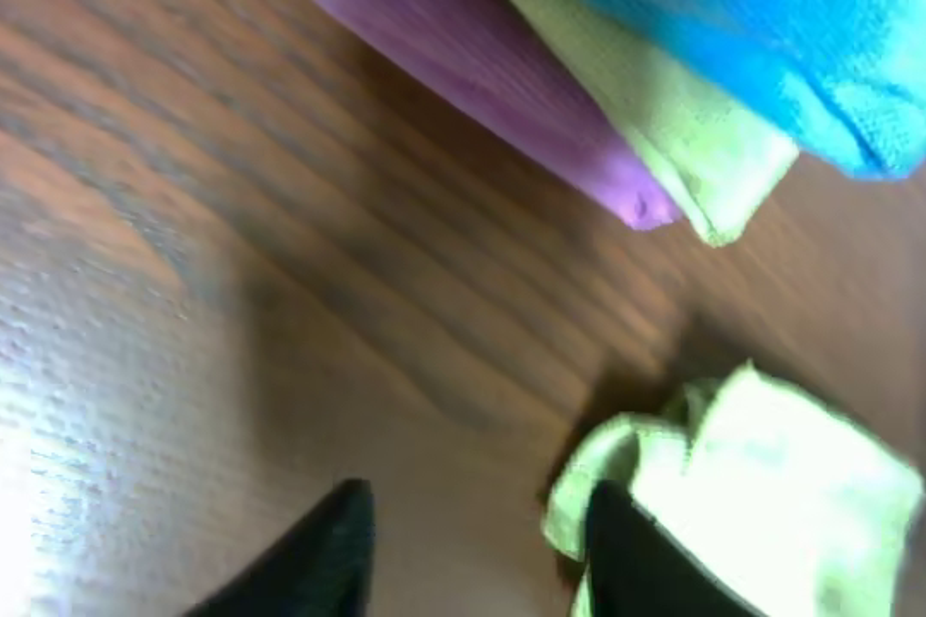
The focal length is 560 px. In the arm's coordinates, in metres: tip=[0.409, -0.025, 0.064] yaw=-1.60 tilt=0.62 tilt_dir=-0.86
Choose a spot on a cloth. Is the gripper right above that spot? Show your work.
Cloth: pixel (763, 489)
Going straight down, the gripper lands at: (350, 414)
Offset right in the image: about 0.132 m
Offset up in the image: about -0.031 m
Image right, in the arm's axes = (cos(yaw), sin(yaw)) = (cos(-1.60), sin(-1.60)) = (-0.029, -1.000)
Image up, in the arm's axes = (-sin(yaw), cos(yaw)) = (1.000, -0.029)
Move = offset right * image right + offset up * image up = 0.132 * (-0.029, -1.000) + (-0.031) * (1.000, -0.029) = (-0.035, -0.131) m
Goal = tip + move = (0.409, -0.025) + (-0.035, -0.131) = (0.374, -0.156) m
Length of the move = sqrt((-0.035)^2 + (-0.131)^2) = 0.136 m
Lined up (within 0.02 m)? 0.136 >= 0.02, so no
